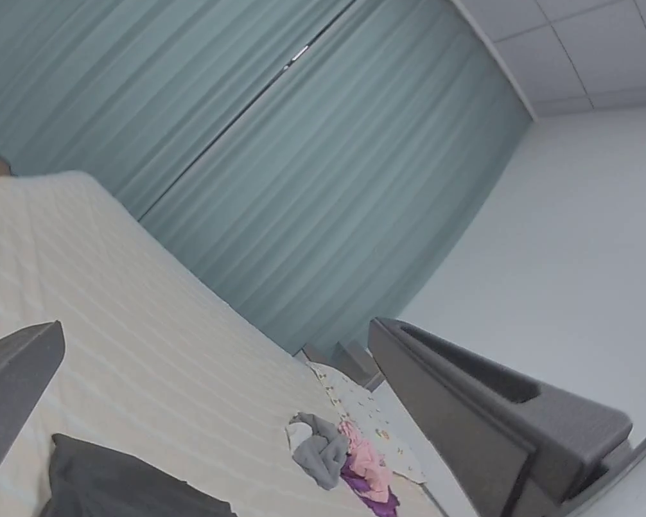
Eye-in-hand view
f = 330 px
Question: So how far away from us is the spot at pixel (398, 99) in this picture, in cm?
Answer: I'd estimate 198.8 centimeters.

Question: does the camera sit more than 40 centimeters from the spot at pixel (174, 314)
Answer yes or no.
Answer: Yes

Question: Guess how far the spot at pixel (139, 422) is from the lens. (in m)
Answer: The camera is 0.484 meters from the spot at pixel (139, 422).

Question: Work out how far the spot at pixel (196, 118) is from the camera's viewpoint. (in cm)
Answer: Looks like 155.1 centimeters.

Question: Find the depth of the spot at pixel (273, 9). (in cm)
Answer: Roughly 153.4 centimeters from the viewpoint.

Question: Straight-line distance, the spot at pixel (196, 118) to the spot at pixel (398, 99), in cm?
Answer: Estimated: 126.5 centimeters.

